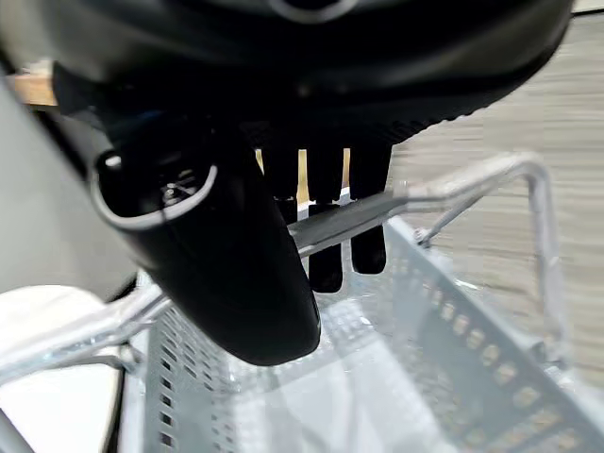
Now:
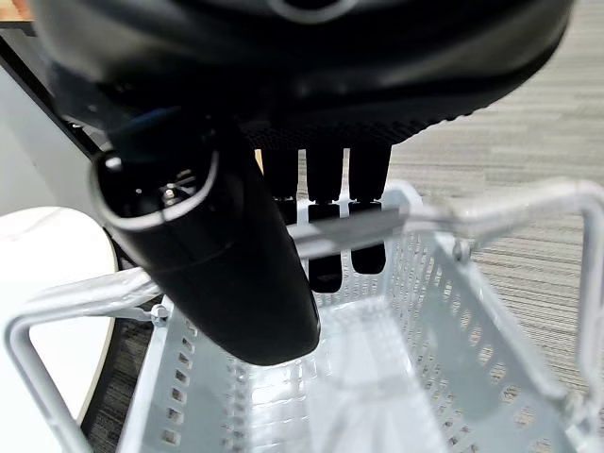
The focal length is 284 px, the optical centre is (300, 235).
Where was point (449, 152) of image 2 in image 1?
[497, 236]
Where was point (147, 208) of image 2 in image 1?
on the gripper
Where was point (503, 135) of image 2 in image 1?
[557, 223]
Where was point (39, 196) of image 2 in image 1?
[75, 254]
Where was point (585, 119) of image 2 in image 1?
out of view
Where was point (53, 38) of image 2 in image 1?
on the gripper
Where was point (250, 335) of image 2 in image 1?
on the gripper
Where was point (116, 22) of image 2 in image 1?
on the gripper
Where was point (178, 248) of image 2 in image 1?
on the gripper
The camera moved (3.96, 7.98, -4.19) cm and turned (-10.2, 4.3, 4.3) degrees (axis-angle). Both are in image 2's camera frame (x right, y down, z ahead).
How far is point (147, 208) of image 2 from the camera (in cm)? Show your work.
Match in image 1: it moves with the camera, so can't triangulate
Depth ~ 5.4 cm
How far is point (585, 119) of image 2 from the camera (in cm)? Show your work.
Match in image 1: out of view, so can't triangulate
Depth ~ 89.5 cm
